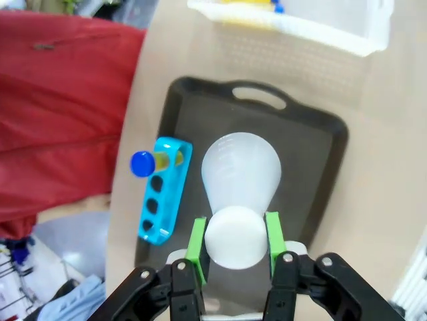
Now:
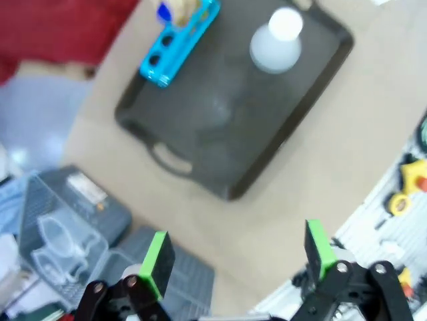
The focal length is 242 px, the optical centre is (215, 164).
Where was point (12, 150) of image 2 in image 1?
[65, 256]
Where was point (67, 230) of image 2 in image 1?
out of view
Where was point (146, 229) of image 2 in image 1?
out of view
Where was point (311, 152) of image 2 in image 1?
hidden
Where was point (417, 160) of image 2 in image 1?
out of view
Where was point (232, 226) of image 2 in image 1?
out of view
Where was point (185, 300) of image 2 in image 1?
out of view
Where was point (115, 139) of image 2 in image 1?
hidden
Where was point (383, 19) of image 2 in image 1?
[375, 73]
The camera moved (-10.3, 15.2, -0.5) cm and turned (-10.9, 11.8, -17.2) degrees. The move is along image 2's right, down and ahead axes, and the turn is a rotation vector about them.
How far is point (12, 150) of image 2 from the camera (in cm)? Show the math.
Match in image 1: (65, 256)
Lens distortion: too large to triangulate
Depth by eye ≈ 165.5 cm
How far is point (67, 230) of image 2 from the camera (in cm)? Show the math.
Match in image 1: out of view, so can't triangulate
Depth by eye ≈ 40.3 cm
